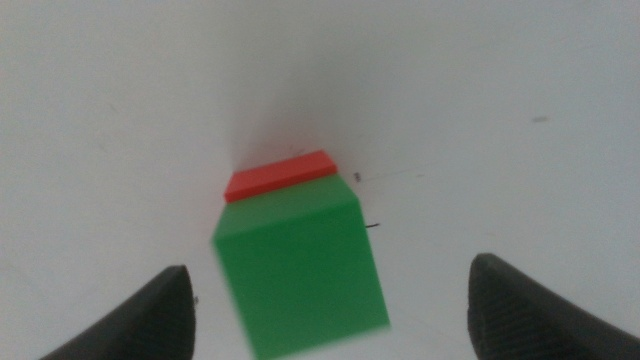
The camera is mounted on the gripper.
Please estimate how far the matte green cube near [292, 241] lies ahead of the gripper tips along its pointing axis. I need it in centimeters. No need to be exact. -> 3 cm from the fingertips.
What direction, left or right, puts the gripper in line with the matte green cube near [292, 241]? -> Pretty sure it's left.
